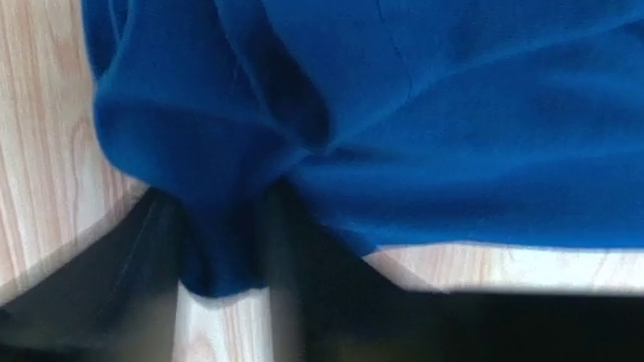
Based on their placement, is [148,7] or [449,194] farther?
[449,194]

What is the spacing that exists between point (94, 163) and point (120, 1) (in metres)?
0.039

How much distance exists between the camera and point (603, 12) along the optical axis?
0.440 ft

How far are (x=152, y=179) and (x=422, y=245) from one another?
0.263ft

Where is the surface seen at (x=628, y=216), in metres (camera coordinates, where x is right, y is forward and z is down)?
(0.071, 0.182, 0.008)

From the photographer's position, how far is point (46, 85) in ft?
0.415

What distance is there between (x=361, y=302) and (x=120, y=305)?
4.5 cm

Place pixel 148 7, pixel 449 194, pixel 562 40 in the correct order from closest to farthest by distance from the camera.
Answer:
pixel 148 7, pixel 562 40, pixel 449 194

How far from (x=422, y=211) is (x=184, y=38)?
7.1 cm

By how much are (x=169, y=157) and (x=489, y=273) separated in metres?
0.109

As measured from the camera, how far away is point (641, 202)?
0.180m

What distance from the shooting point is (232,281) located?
5.60 inches

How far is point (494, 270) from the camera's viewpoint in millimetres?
206

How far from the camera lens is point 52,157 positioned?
137mm

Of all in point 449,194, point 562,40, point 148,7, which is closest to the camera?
point 148,7

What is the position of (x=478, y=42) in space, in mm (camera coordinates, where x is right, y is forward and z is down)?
(28, 134, -25)

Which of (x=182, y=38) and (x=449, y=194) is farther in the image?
(x=449, y=194)

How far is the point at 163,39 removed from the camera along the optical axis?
117 millimetres

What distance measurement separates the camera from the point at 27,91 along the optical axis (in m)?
0.126

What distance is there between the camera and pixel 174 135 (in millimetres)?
127

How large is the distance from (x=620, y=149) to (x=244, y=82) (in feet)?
0.279

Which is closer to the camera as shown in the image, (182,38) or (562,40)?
(182,38)

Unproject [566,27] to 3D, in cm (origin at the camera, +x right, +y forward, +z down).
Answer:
(4.4, 13.5, -2.8)
